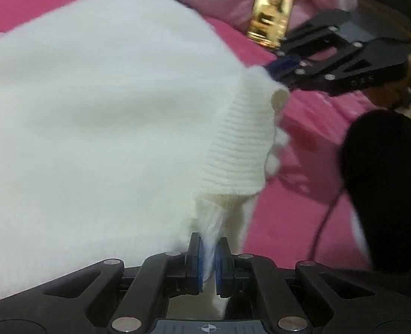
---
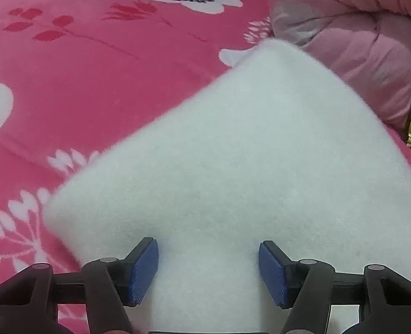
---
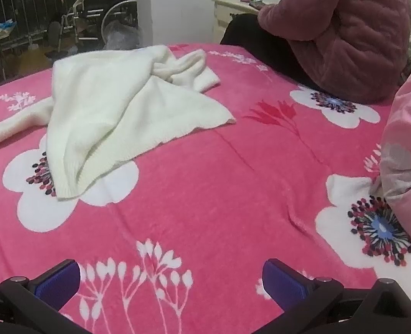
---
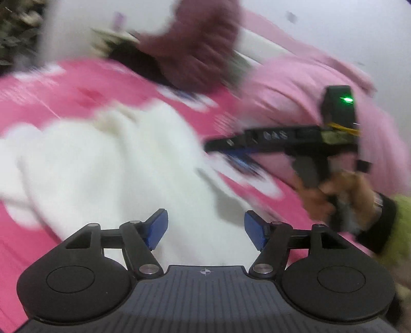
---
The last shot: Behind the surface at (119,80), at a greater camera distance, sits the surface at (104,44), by 0.524 m.
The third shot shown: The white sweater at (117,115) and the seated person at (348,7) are 0.585 m apart.
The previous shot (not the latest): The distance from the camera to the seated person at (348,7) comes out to 0.552 m.
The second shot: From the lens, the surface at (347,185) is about 0.182 m away.
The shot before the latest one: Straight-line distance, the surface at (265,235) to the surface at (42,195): 0.306 m.
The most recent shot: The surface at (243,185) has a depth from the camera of 0.393 m.
